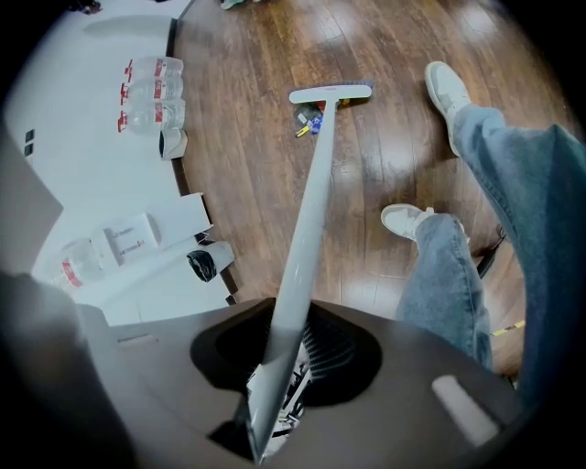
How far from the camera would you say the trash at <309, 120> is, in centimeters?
around 40.1 cm

